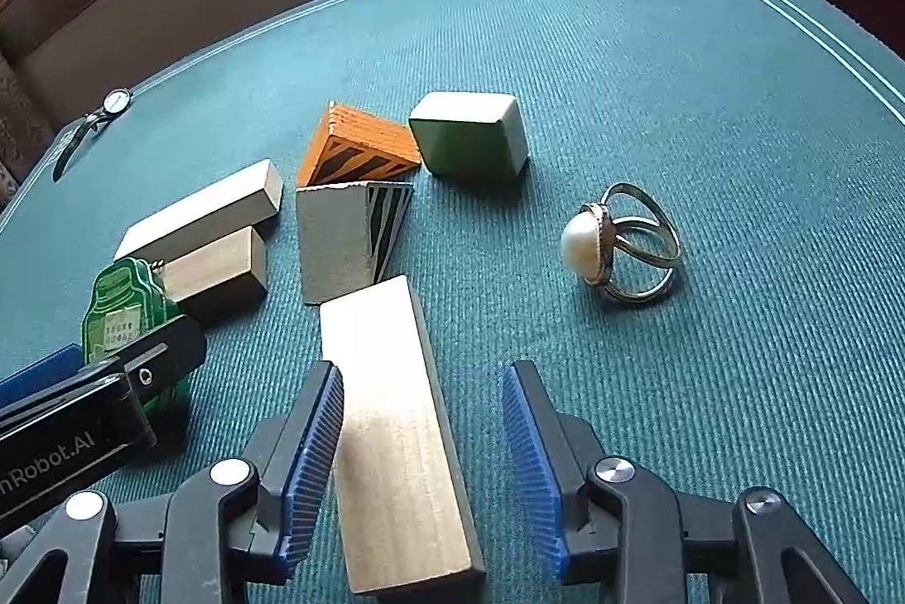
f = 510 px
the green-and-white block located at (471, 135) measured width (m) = 0.04
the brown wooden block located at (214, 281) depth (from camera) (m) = 0.19
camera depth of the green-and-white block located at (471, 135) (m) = 0.18
